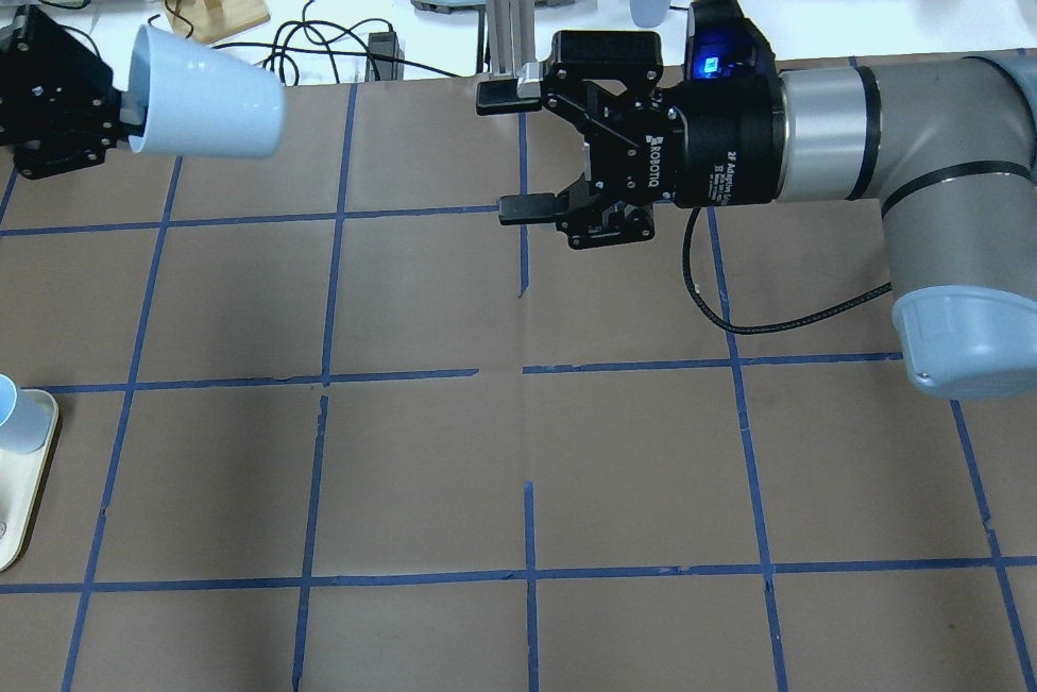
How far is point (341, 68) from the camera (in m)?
1.208
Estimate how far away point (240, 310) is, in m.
0.939
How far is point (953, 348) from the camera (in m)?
0.369
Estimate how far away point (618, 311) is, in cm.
90.9
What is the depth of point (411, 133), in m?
1.044
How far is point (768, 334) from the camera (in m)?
0.887
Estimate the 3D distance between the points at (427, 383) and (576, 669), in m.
0.357
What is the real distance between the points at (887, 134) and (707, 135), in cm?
9.6
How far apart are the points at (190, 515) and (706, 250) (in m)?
0.692
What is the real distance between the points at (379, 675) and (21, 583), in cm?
41.2
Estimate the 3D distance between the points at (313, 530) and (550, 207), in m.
0.490
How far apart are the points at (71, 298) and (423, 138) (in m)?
0.509
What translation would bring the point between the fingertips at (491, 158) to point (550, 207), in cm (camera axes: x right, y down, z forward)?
3.9, 2.4, 3.1
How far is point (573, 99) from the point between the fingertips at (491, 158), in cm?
7.4
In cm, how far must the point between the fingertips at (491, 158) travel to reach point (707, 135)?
13.3
